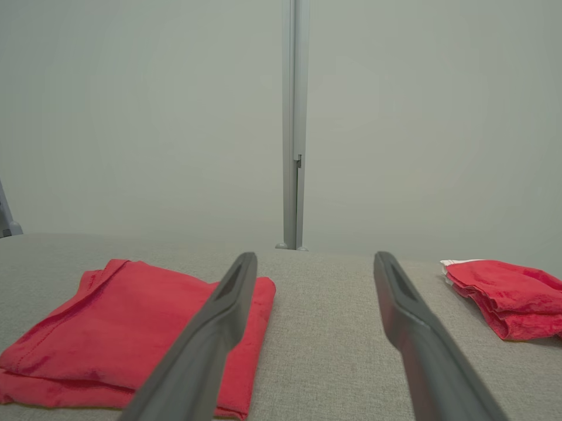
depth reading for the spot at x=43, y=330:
256 millimeters
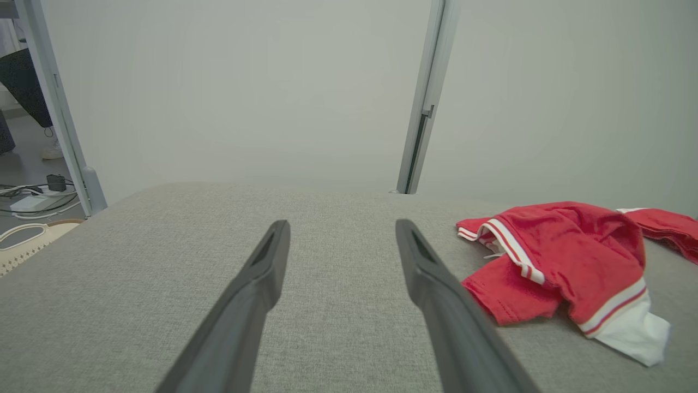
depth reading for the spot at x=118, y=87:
694 millimeters
